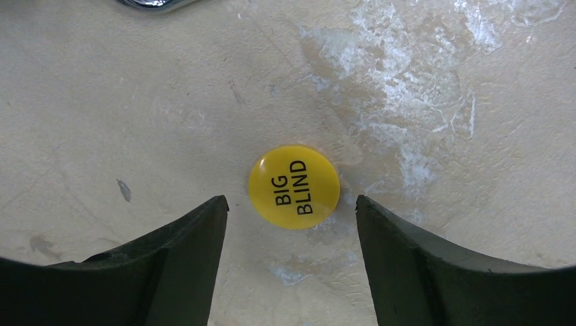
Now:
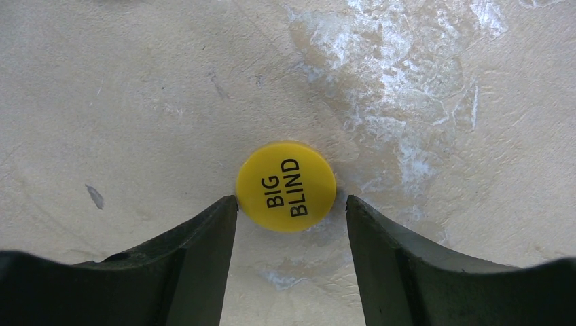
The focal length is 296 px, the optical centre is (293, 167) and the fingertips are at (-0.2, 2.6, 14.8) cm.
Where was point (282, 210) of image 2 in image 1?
[290, 208]
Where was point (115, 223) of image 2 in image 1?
[140, 215]
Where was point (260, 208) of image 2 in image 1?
[269, 205]
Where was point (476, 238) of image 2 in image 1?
[477, 243]
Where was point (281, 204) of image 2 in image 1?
[289, 202]
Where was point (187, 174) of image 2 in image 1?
[206, 172]
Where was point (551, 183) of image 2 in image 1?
[550, 191]
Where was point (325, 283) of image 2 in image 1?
[330, 281]
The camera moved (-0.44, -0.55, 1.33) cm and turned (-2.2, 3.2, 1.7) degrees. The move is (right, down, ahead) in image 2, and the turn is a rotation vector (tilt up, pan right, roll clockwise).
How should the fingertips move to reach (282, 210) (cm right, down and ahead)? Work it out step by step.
Same point in image 1: (290, 208)
Lens distortion: small
Corrected for the turn = (290, 208) rotated by (2.2, -3.2, -1.7) degrees = (275, 197)
Parallax in y = 197 - 210 = -13 px
Pixels from centre = 197 - 167 = 30 px
Depth = (focal length * move down - pixels from centre * move ahead) / parallax = (296 * (-0.55) - 30 * 1.33) / (-13) = (-162.8 - 39.9) / (-13) = -202.7 / (-13) = 15.6 cm
Right of the camera = (x - centre x) * depth / focal length = (282 - 293) * 15.6 / 296 = -0.6 cm
Down from the camera = (y - centre y) * depth / focal length = (210 - 167) * 15.6 / 296 = 2.3 cm
Offset = (right, down, depth) - fingertips = (-0.6, 2.3, 15.6) - (-0.2, 2.6, 14.8) = (-0.4, -0.3, 0.8) cm
Between the fingers? maybe
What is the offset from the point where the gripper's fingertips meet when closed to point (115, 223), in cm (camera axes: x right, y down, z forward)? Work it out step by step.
Same point in image 1: (140, 215)
Lens distortion: small
Corrected for the turn = (140, 215) rotated by (2.2, -3.2, -1.7) degrees = (121, 210)
Parallax in y = 210 - 223 = -13 px
Pixels from centre = 210 - 167 = 43 px
Depth = (focal length * move down - pixels from centre * move ahead) / parallax = (296 * (-0.55) - 43 * 1.33) / (-13) = (-162.8 - 57.19) / (-13) = -219.99 / (-13) = 16.9 cm
Right of the camera = (x - centre x) * depth / focal length = (115 - 293) * 16.9 / 296 = -10.2 cm
Down from the camera = (y - centre y) * depth / focal length = (223 - 167) * 16.9 / 296 = 3.2 cm
Offset = (right, down, depth) - fingertips = (-10.2, 3.2, 16.9) - (-0.2, 2.6, 14.8) = (-10.0, 0.6, 2.1) cm
Between the fingers? no
